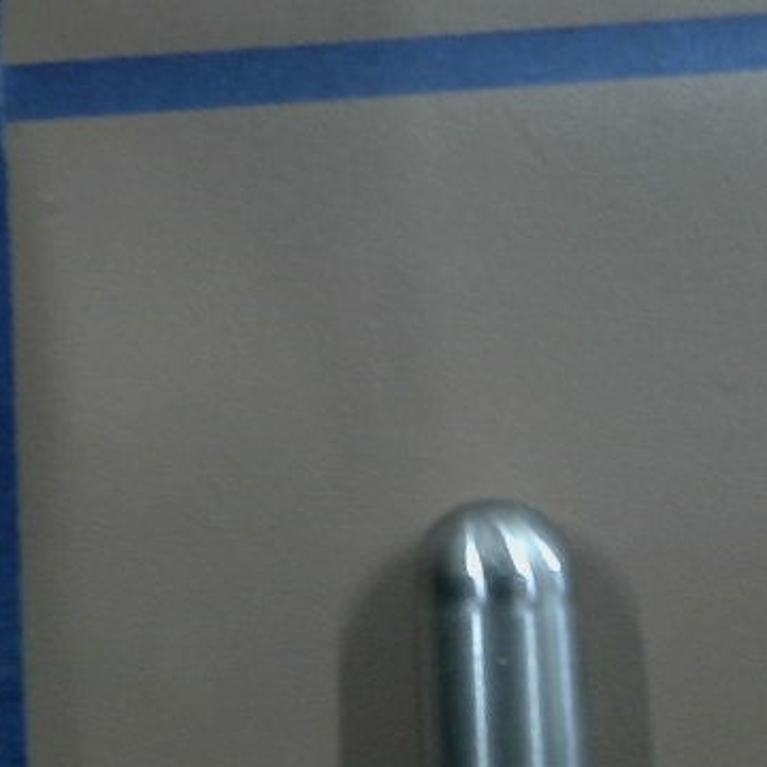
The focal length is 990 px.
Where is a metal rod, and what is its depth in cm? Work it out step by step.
Position in the image: (508, 708)
Edges: (427, 640), (574, 631)
Size in pixels = √((574 − 427)² + (640 − 631)²) = 147 px
Real size ≈ 2.1 cm
Distance = focal length × real size / size in pixels = 990 × 2.1 / 147 = 14.1 cm
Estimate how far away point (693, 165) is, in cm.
16.3
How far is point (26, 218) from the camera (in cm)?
16.1
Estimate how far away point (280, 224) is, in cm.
16.1
